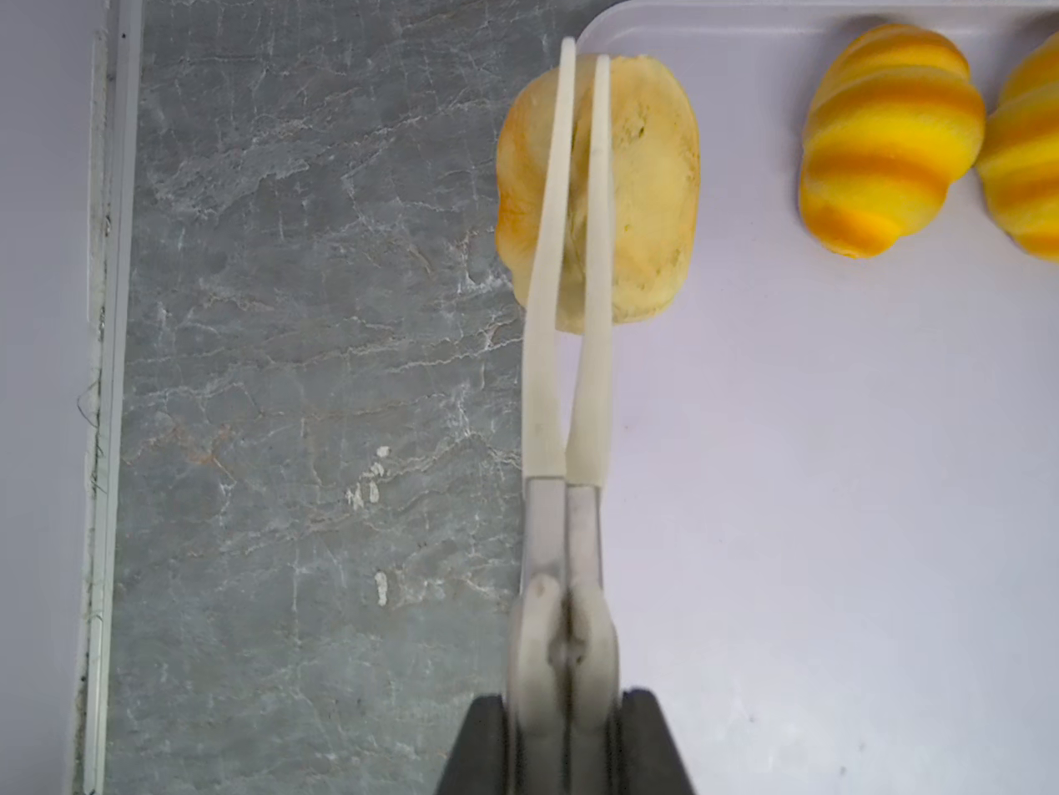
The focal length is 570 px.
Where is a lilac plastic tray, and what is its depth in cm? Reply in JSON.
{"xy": [877, 507], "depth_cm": 26.7}
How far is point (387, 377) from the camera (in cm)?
30.7
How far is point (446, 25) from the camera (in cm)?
30.5
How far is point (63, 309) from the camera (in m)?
0.36
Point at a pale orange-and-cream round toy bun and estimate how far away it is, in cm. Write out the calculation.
Pixel: (894, 131)
Edges: (816, 92), (948, 187)
Apparent size = sqrt((948 - 816)^2 + (187 - 92)^2) = 163 px
Physical size ≈ 6.8 cm
Depth = focal length * physical size / apparent size = 570 * 6.8 / 163 = 23.8 cm
